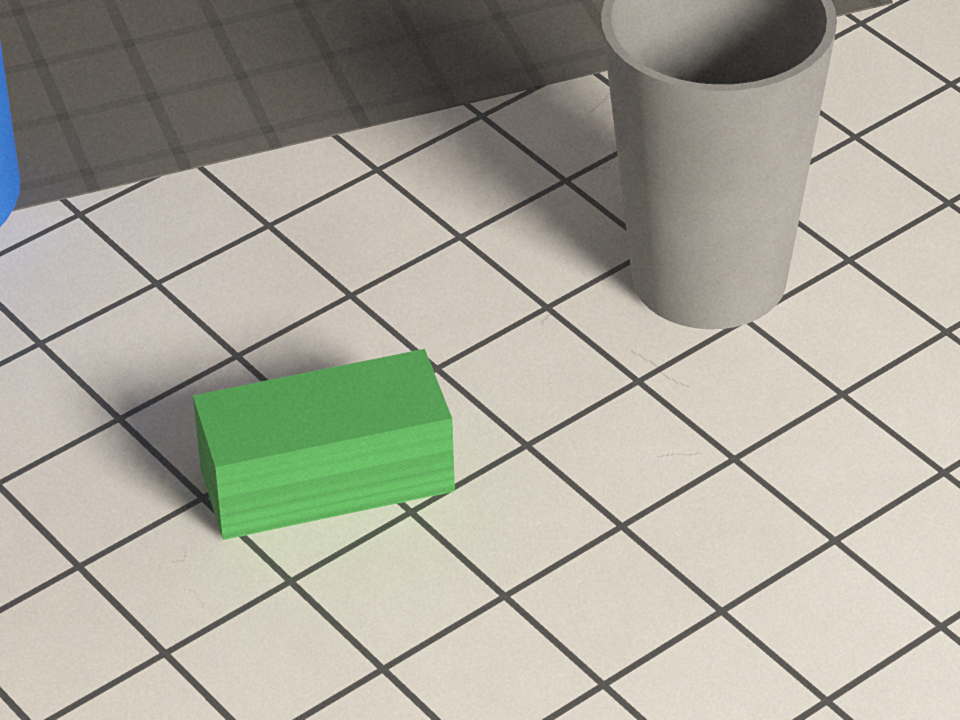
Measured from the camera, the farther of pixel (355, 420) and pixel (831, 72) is pixel (831, 72).
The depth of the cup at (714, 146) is 1027 millimetres.
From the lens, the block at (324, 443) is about 1009 millimetres away.
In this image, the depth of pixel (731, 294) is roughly 1077 millimetres.
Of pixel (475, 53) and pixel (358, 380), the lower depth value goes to pixel (358, 380).
